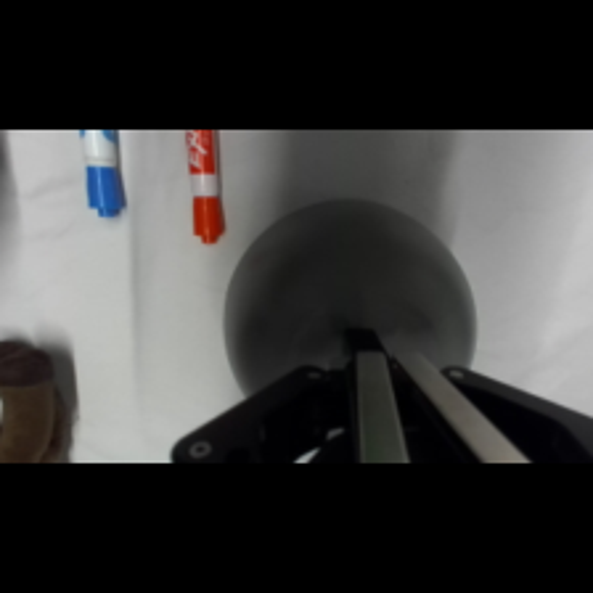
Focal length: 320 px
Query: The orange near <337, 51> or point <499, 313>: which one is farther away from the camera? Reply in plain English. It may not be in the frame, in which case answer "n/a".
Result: n/a
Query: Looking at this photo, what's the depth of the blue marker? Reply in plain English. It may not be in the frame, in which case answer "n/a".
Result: The scene depth at the blue marker is 191 mm.
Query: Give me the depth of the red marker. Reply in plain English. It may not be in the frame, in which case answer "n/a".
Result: The red marker sits 193 mm from the camera.
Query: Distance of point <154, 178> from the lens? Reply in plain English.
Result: The distance from the camera to point <154, 178> is 205 mm.
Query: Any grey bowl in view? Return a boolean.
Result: true
